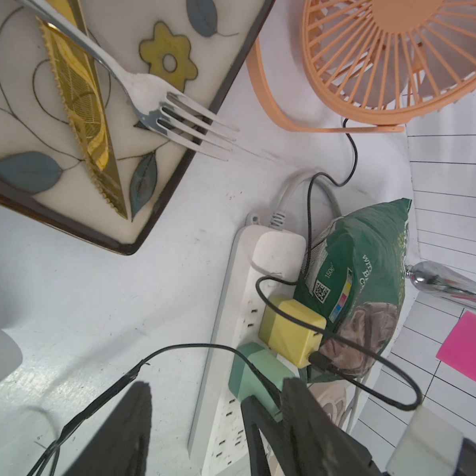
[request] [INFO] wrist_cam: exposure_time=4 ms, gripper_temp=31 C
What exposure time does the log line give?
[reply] The log line gives an exposure time of 4 ms.
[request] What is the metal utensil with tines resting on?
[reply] A tray with a leaf and flower pattern
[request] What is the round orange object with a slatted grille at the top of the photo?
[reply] A small fan
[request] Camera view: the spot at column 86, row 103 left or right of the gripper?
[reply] left
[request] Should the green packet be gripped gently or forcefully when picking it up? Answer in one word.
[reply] Gently
